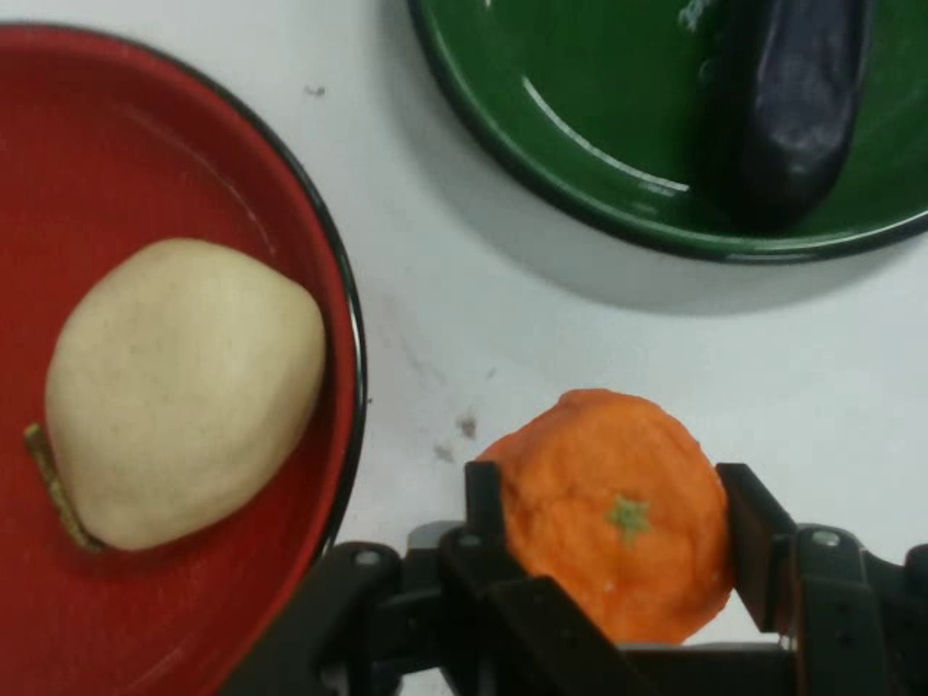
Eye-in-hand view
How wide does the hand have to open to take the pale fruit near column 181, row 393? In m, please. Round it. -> It's about 0.07 meters across.
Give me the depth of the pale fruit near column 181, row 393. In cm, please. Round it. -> Somewhere near 23 centimeters.
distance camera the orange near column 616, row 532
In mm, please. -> Depth: 159 millimeters.
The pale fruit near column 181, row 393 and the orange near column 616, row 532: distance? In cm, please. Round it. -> They're about 12 centimeters apart.
